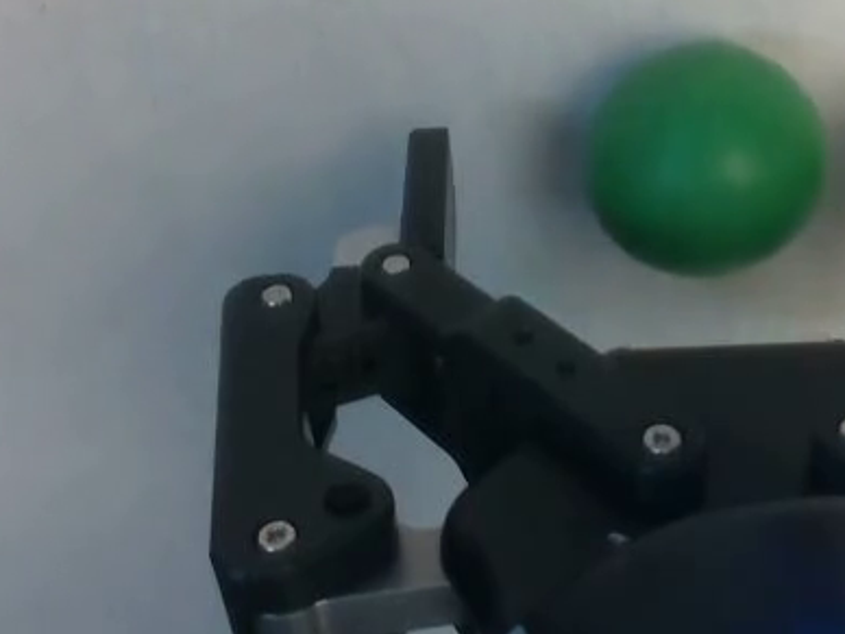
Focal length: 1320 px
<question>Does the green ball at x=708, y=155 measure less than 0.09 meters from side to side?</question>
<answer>yes</answer>
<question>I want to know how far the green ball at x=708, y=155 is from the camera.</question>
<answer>0.229 meters</answer>
